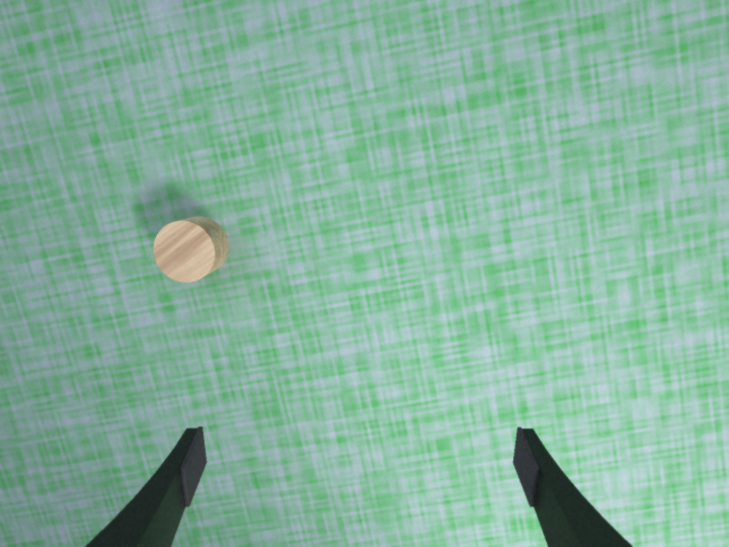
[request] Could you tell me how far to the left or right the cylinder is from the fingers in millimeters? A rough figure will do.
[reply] left by 97
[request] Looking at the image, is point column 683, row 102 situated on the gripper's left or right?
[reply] right
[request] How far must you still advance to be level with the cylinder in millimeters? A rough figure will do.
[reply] 168
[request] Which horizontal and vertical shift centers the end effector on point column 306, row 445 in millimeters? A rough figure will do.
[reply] left by 37; down by 134
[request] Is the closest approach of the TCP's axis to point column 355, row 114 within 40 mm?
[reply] nope
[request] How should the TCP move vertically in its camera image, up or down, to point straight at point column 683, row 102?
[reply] up
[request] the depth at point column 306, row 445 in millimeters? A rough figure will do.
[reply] 360
